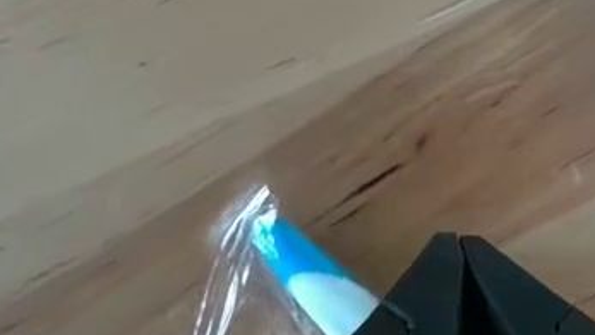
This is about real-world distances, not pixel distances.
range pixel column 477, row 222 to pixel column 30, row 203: 7.1 cm.
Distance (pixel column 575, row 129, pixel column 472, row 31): 2.6 cm.
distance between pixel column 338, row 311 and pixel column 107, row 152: 4.2 cm.
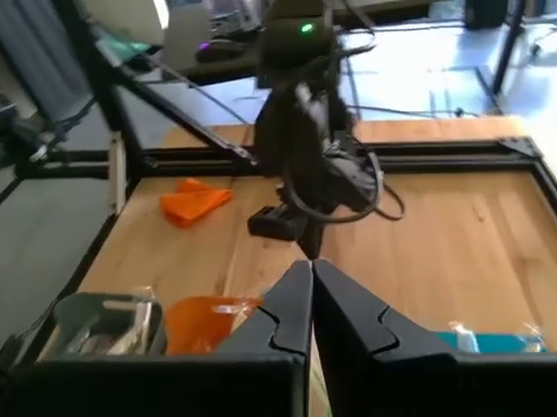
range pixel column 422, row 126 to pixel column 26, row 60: 269.0 cm.
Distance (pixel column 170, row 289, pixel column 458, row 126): 63.6 cm.
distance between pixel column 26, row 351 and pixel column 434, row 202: 63.5 cm.
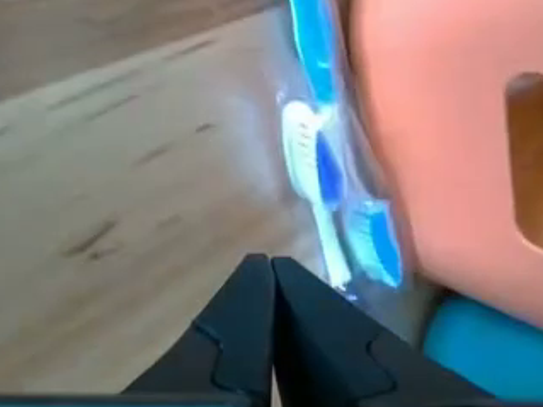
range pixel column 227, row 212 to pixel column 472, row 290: 8.9 cm.
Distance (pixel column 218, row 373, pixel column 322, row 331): 1.7 cm.
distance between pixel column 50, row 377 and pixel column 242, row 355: 8.1 cm.
